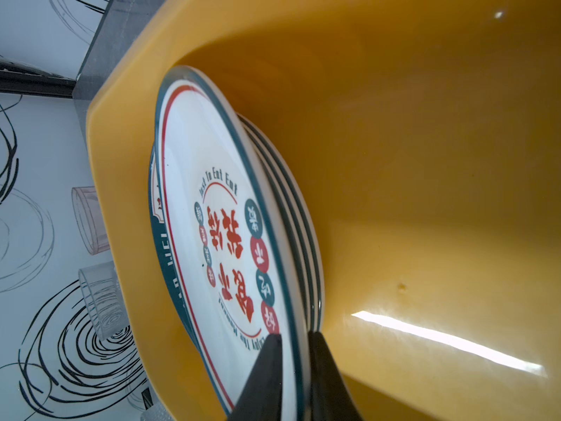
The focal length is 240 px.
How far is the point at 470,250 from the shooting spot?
0.095 metres

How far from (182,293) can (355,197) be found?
7.38 inches

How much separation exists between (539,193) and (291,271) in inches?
3.60

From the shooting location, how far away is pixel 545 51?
7.0 cm

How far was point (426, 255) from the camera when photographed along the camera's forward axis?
0.352 feet

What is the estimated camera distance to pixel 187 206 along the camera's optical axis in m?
0.186

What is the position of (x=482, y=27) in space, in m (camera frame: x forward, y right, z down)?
(0.078, 0.070, -0.059)

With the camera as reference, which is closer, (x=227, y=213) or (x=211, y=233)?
(x=227, y=213)

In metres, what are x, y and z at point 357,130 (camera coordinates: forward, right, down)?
(0.116, 0.039, -0.038)

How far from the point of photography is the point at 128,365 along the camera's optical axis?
2.113 ft

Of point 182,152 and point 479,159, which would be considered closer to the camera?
point 479,159

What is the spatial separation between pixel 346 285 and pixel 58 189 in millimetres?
679

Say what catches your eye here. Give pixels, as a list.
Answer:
- pinkish cup (89,218)
- clear cup (104,302)

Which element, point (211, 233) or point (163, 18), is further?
point (211, 233)

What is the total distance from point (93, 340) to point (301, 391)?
0.741m

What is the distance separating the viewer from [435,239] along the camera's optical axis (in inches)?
4.06

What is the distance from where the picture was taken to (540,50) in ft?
0.232

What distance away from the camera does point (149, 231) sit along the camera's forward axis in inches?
9.77
